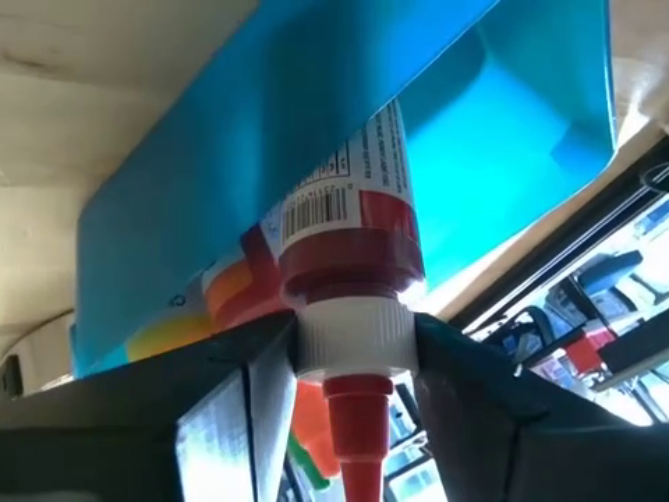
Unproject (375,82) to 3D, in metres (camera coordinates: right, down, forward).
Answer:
(0.010, -0.040, 0.109)

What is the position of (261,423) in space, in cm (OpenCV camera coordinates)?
(-1.1, 2.5, 6.7)

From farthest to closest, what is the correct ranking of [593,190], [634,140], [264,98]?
1. [593,190]
2. [634,140]
3. [264,98]

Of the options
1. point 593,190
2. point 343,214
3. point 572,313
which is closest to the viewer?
point 343,214

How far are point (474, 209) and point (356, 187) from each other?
10.2 centimetres

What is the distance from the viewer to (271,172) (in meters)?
0.118

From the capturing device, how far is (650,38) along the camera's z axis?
0.814 ft

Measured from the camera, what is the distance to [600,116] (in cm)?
15.9

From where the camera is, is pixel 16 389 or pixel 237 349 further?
pixel 16 389

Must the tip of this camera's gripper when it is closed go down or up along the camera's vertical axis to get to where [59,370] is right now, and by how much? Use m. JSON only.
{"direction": "down", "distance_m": 0.037}

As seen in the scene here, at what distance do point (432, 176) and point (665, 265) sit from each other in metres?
3.855

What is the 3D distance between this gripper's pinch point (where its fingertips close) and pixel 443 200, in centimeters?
10.5

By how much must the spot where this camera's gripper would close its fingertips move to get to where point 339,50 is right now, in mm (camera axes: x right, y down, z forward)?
(-5, -70, 6)

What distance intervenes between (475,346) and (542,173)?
116mm

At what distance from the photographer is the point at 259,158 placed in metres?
0.122

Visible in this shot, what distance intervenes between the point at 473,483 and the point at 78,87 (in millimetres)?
146

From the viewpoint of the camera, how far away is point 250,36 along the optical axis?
0.450 ft

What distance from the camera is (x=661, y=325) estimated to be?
74.1 centimetres

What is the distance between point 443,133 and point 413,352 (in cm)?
12.7

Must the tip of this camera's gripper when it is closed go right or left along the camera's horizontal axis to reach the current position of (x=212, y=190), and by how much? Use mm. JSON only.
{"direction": "left", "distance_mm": 41}

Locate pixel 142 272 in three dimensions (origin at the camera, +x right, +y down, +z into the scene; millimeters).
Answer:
(-59, 7, 137)

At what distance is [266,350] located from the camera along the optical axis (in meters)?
0.077

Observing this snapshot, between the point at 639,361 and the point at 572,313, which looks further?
the point at 572,313

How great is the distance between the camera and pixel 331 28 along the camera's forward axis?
11.9cm

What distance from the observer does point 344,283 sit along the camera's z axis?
0.097 m

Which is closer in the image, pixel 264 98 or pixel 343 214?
pixel 343 214

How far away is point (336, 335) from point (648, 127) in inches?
14.14
